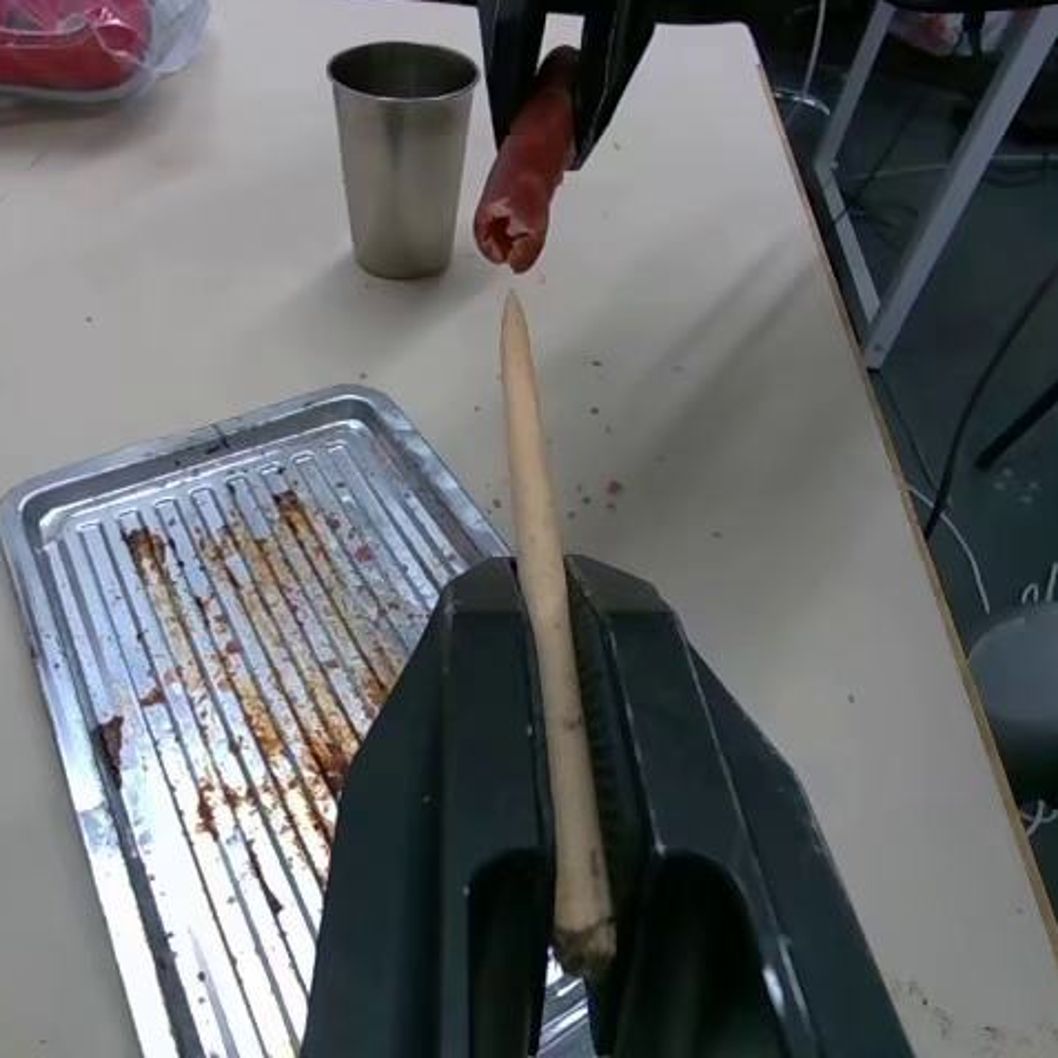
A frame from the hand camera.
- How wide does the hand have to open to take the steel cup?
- Approximately 5.1cm.
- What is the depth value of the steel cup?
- Looks like 34.8cm.
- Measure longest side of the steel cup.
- Roughly 9.9cm.
